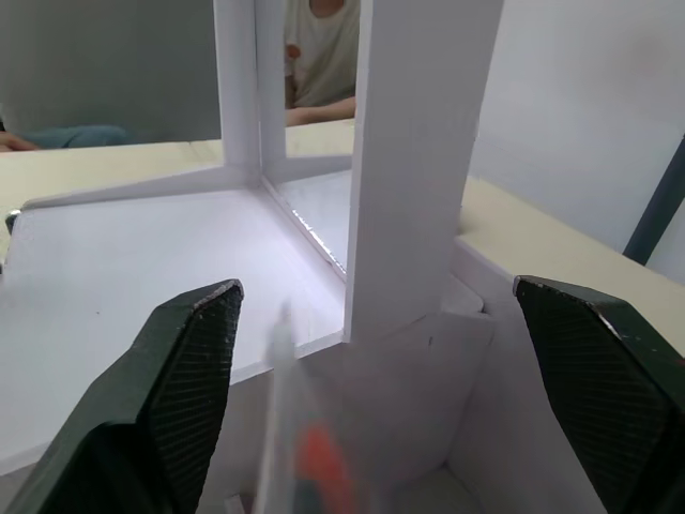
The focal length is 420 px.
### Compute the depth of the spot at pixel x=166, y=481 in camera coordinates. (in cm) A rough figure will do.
About 6 centimeters

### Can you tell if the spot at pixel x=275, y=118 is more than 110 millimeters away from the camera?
Yes

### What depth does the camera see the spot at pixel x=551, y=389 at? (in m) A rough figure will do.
About 0.09 meters

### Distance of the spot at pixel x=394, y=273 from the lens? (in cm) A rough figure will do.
About 12 centimeters

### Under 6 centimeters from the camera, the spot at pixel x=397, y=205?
No

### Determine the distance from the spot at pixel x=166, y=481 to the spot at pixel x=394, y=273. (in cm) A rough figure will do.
About 8 centimeters

